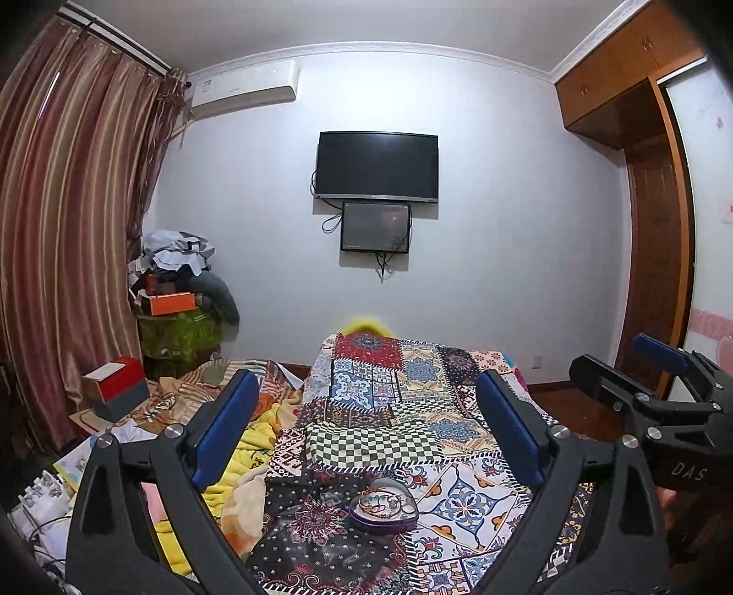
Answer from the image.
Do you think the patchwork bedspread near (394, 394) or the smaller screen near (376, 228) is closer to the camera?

patchwork bedspread

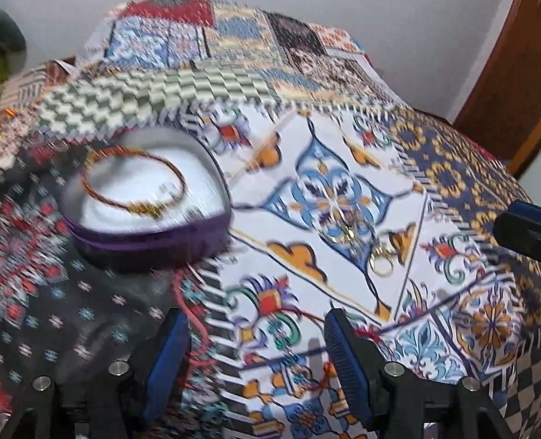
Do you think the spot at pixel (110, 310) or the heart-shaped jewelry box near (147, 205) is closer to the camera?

spot at pixel (110, 310)

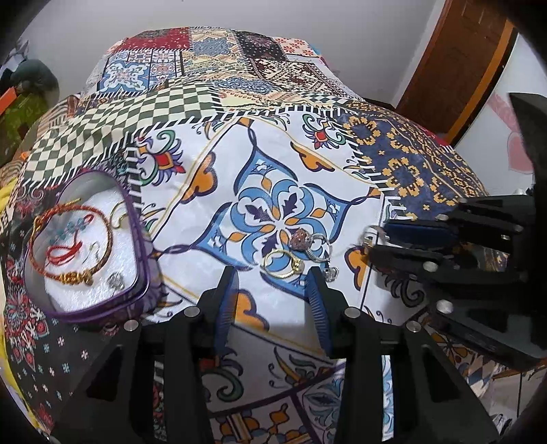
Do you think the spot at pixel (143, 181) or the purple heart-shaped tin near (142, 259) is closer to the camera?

purple heart-shaped tin near (142, 259)

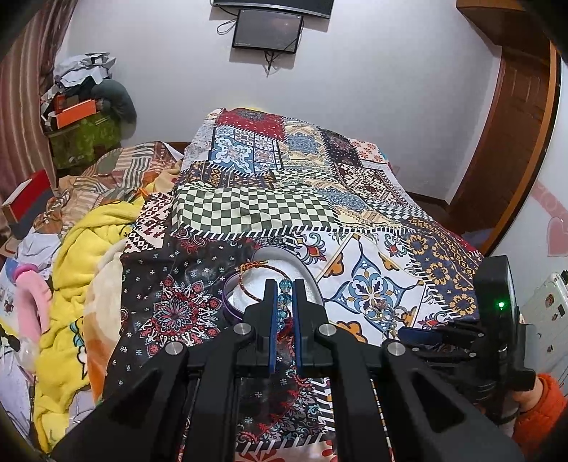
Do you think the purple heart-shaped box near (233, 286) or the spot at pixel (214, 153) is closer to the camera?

purple heart-shaped box near (233, 286)

